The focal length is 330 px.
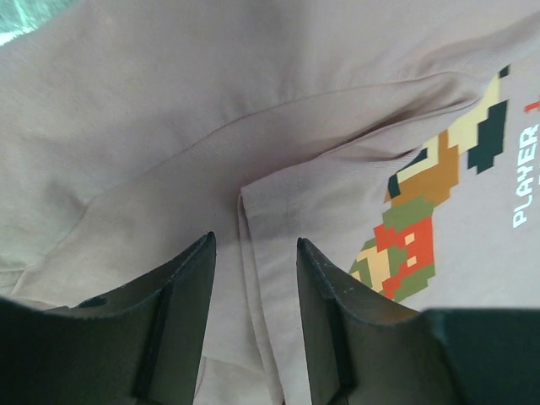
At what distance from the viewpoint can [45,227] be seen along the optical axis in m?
0.11

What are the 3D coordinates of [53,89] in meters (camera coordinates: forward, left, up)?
(0.103, 0.068, 0.036)

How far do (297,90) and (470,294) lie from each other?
0.745 feet

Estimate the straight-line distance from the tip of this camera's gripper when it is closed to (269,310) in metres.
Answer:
0.05

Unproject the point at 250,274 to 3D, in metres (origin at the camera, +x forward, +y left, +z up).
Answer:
(0.170, 0.010, -0.036)

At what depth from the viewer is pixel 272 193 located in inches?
5.82

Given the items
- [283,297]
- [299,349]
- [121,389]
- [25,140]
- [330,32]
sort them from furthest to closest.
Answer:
[299,349], [283,297], [330,32], [25,140], [121,389]

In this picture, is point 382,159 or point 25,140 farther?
point 382,159

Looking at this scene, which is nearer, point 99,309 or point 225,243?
point 99,309

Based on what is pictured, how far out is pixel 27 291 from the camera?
0.423ft

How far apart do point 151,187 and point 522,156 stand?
0.23 m

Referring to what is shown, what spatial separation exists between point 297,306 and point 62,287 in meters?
0.12

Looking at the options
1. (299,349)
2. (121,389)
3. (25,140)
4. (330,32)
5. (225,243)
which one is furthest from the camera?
(299,349)

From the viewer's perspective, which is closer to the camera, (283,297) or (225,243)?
(225,243)

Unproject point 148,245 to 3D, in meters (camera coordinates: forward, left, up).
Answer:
(0.144, 0.053, -0.018)

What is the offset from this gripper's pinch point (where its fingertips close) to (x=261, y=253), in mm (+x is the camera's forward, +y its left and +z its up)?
(17, -2, -7)

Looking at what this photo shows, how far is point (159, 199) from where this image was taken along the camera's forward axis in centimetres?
13.5

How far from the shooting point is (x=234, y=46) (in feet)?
0.40

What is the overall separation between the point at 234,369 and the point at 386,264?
115mm

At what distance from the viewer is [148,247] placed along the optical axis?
5.69 inches

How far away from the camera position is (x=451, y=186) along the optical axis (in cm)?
20.1

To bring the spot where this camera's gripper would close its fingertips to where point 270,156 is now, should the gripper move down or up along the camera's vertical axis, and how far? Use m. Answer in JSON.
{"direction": "up", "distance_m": 0.039}

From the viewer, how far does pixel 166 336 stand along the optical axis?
8.1cm

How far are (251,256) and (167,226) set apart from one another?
0.04 m

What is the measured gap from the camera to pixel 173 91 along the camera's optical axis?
4.72 inches

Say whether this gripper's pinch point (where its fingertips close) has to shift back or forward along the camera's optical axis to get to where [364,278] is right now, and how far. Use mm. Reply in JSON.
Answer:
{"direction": "forward", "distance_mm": 60}

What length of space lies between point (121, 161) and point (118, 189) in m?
0.01
